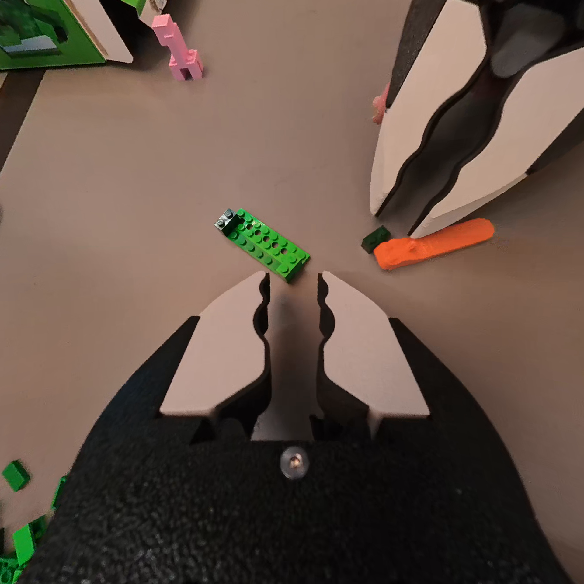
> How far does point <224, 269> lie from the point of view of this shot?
Approx. 17.2 centimeters.
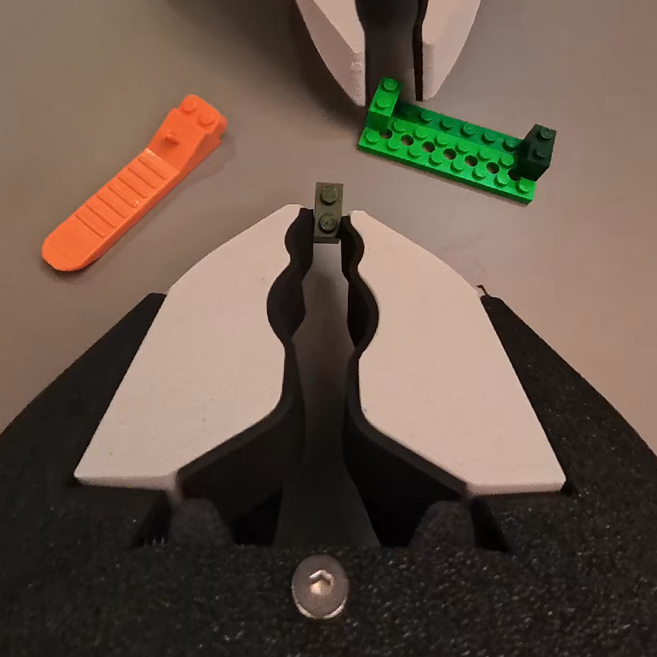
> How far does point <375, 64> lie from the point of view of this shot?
Approx. 17.6 centimeters.
